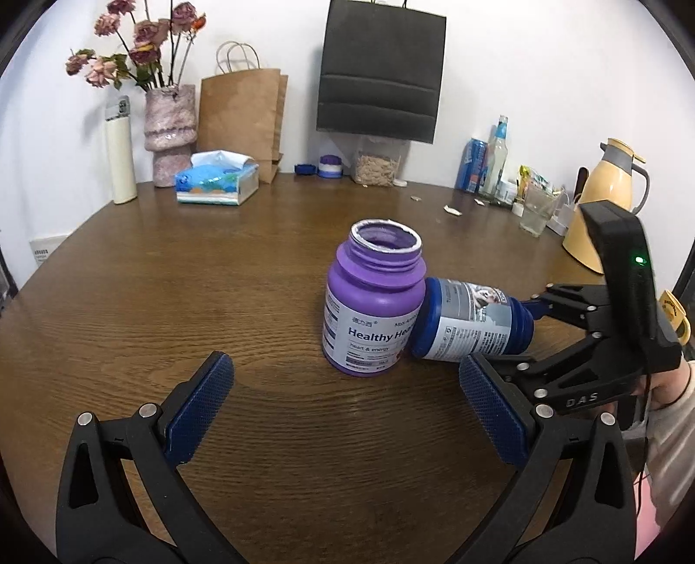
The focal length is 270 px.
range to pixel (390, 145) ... 22 inches
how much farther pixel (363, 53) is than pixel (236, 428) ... 10 inches
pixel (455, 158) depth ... 27 inches
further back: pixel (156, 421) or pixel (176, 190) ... pixel (176, 190)
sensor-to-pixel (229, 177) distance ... 16 inches
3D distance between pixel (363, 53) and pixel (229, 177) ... 14 inches
